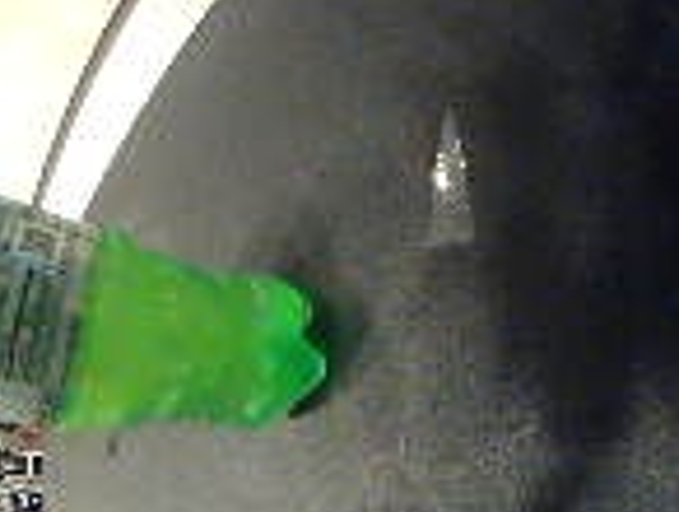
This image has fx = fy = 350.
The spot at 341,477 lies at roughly 0.150 m from the camera.
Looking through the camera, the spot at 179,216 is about 0.332 m away.
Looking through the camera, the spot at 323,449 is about 0.160 m away.
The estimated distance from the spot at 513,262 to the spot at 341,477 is 0.117 m.
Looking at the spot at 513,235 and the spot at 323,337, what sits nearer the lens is the spot at 513,235.
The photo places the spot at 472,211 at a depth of 0.146 m.
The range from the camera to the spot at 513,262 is 0.131 m.
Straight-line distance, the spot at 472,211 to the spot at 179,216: 0.287 m.
